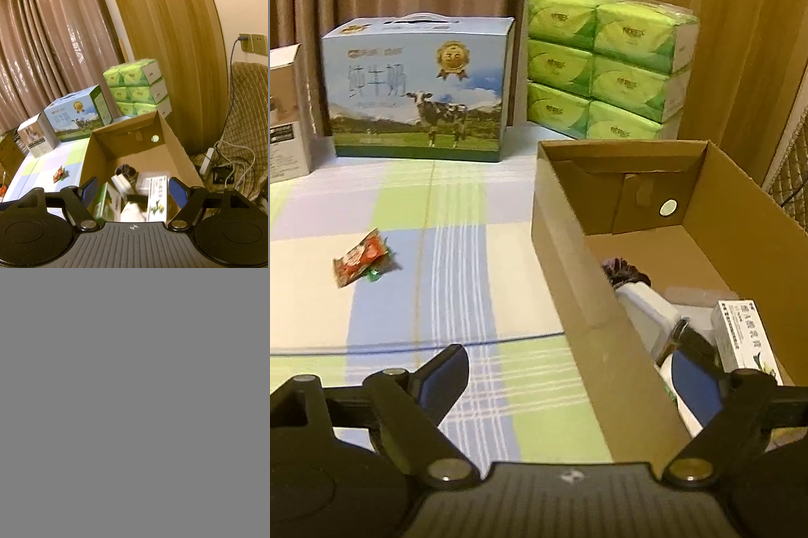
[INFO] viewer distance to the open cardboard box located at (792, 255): 0.343 m
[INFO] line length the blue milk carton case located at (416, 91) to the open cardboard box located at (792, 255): 0.512 m
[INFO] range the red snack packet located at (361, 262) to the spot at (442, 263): 0.089 m
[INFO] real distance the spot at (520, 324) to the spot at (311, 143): 0.451 m
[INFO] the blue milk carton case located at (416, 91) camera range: 0.526 m
